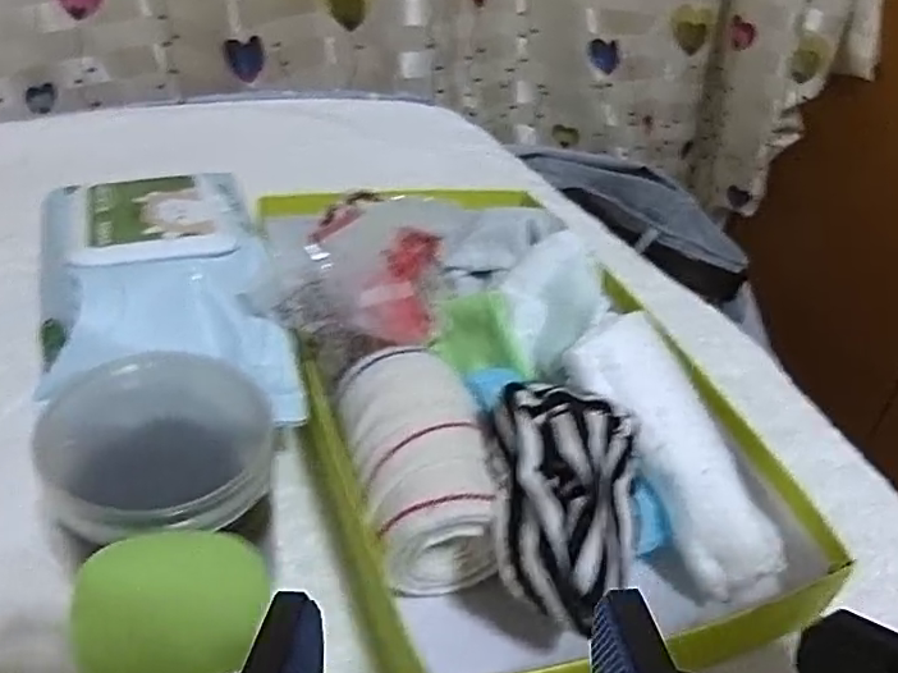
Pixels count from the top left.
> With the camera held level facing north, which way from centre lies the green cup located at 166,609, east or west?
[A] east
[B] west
[B]
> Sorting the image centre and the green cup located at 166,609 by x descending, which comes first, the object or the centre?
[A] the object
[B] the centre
[B]
